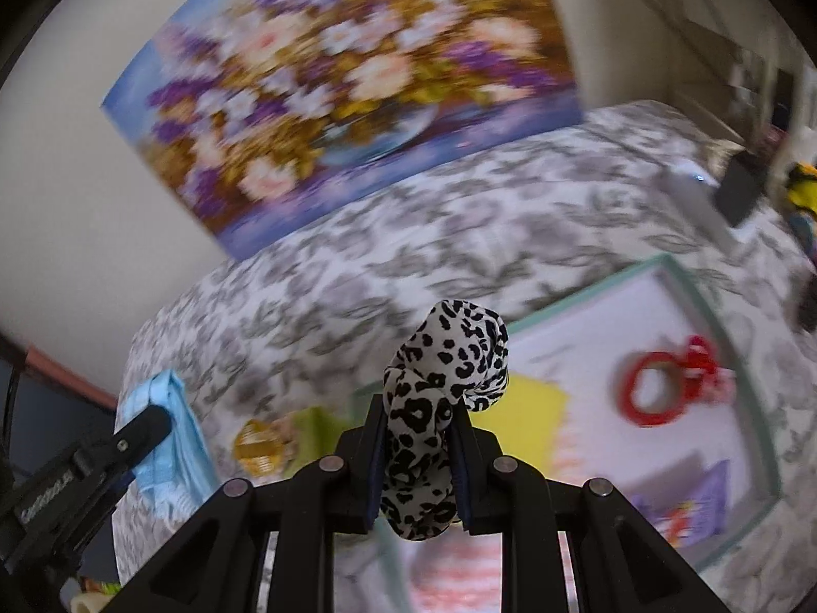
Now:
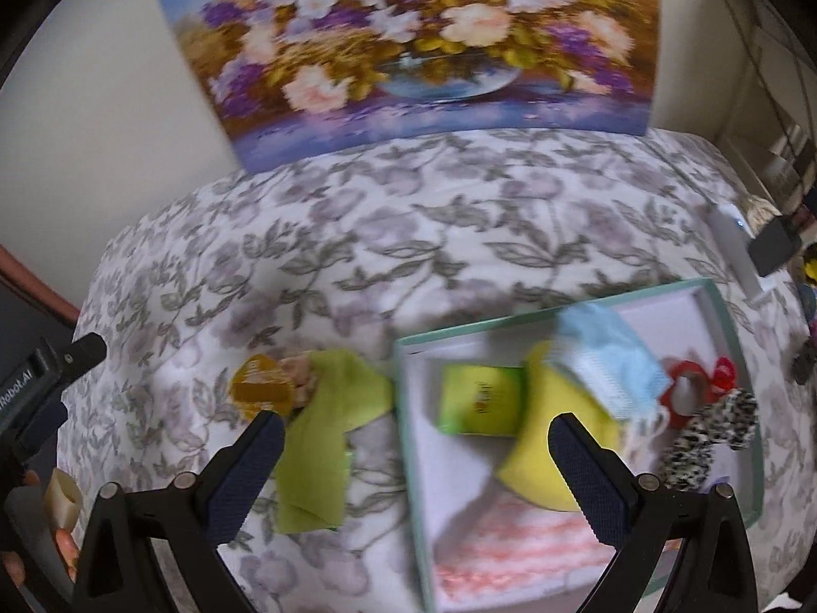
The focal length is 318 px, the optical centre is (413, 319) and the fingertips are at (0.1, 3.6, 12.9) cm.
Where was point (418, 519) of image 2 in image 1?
[392, 546]
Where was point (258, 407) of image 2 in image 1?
[255, 462]
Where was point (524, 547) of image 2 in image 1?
[481, 567]
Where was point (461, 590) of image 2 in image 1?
[438, 608]
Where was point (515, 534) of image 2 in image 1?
[469, 555]
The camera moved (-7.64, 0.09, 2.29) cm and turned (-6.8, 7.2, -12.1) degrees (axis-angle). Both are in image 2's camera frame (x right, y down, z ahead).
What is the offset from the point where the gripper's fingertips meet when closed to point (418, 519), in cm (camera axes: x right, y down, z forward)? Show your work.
Same point in image 1: (392, 546)
Lens distortion: too large to triangulate
Estimated depth ≈ 17.2 cm
Right of the camera ≈ 0.3 cm
Down from the camera ≈ 12.6 cm
Offset = (right, down, depth) - fingertips = (0.3, 12.6, 17.2) - (0.1, 3.6, 12.9) = (0.2, 9.0, 4.3) cm
Between the fingers? no
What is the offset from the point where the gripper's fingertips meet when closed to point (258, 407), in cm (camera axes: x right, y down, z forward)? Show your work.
Same point in image 1: (255, 462)
Lens distortion: too large to triangulate
Estimated depth ≈ 20.5 cm
Right of the camera ≈ -11.3 cm
Down from the camera ≈ 6.4 cm
Offset = (right, down, depth) - fingertips = (-11.3, 6.4, 20.5) - (0.1, 3.6, 12.9) = (-11.4, 2.8, 7.6) cm
Between the fingers? no
